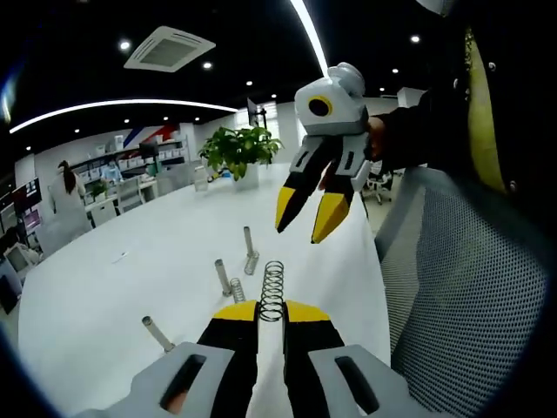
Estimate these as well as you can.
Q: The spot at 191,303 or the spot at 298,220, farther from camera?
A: spot at 298,220
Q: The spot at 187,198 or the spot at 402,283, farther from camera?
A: spot at 187,198
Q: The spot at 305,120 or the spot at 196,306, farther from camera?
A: spot at 196,306
